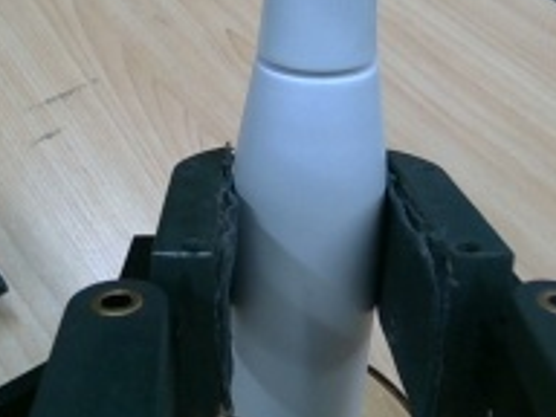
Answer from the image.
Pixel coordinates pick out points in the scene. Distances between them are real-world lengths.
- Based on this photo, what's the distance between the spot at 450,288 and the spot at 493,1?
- Approximately 356 millimetres.
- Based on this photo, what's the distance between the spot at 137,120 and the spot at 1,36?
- Approximately 99 millimetres.
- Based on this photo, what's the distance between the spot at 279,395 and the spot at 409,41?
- Approximately 293 millimetres.
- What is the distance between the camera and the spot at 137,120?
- About 311 millimetres from the camera.
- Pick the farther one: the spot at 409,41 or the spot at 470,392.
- That would be the spot at 409,41.
